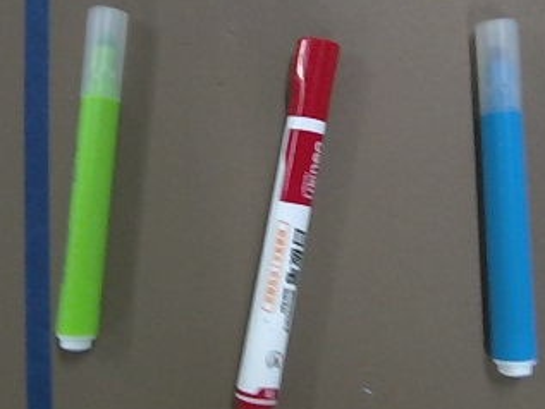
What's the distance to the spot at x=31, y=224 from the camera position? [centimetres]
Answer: 31.6 centimetres.
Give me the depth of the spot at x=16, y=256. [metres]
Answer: 0.316 metres.
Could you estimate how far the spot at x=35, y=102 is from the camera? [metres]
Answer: 0.317 metres.
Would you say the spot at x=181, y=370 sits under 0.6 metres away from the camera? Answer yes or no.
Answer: Yes.
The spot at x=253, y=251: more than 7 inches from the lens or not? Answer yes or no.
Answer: Yes.
